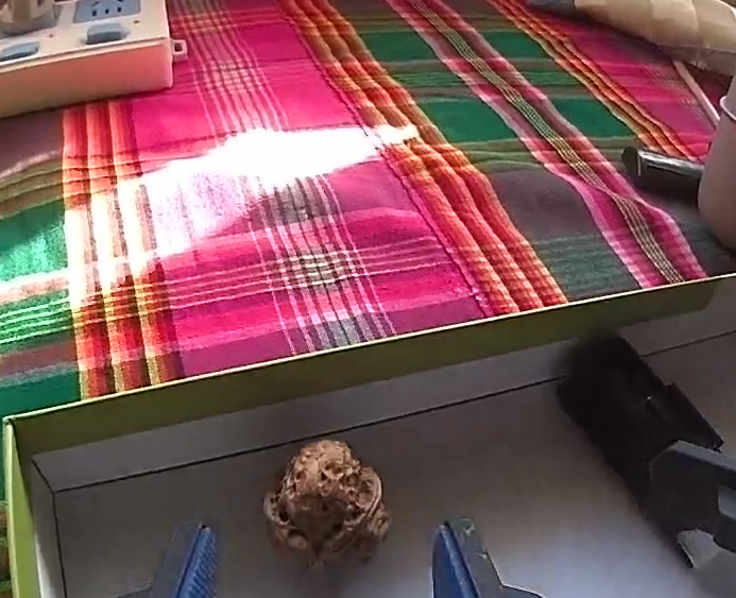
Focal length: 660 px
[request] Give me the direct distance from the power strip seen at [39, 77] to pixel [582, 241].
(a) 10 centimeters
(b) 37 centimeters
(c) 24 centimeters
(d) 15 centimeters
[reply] (c) 24 centimeters
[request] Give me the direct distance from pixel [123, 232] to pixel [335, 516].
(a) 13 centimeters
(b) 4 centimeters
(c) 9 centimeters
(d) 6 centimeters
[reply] (a) 13 centimeters
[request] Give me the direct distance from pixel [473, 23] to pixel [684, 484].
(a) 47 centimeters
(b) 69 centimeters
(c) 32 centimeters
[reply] (c) 32 centimeters
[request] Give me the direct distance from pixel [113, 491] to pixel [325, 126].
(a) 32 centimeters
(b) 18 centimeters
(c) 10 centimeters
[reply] (b) 18 centimeters
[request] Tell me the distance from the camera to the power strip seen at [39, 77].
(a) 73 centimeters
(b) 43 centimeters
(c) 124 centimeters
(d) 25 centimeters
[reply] (d) 25 centimeters
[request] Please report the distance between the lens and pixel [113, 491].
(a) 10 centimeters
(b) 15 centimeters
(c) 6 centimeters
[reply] (b) 15 centimeters
